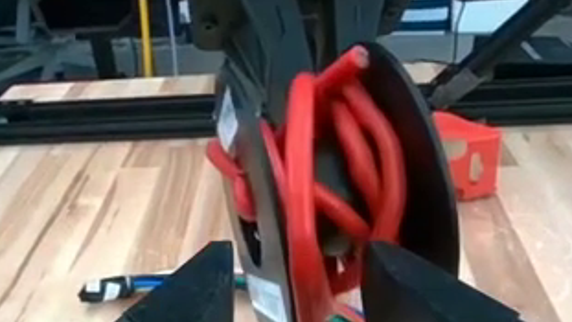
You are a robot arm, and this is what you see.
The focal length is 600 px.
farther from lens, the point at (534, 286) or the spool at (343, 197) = point at (534, 286)
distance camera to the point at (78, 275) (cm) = 46.0
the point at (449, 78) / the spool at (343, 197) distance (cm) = 51.9
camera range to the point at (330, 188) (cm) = 13.1
